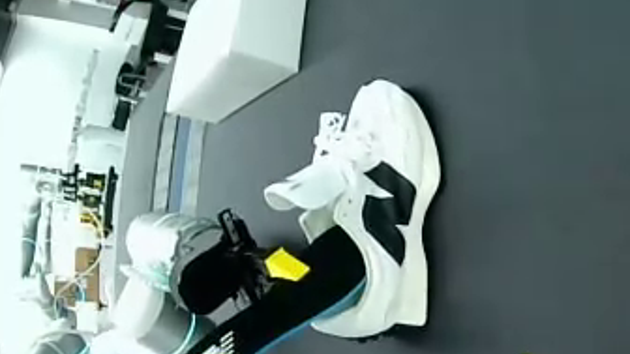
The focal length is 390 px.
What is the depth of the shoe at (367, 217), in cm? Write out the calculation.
Actual size ~ 24.6 cm
Opposite edges: (329, 114), (408, 325)
Apparent size = sqrt((408 - 329)**2 + (325 - 114)**2) = 225 px
Depth = focal length * actual size / apparent size = 390 * 24.6 / 225 = 42.6 cm
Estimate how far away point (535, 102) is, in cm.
34.8
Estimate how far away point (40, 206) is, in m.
1.252
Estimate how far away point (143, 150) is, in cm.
171.7
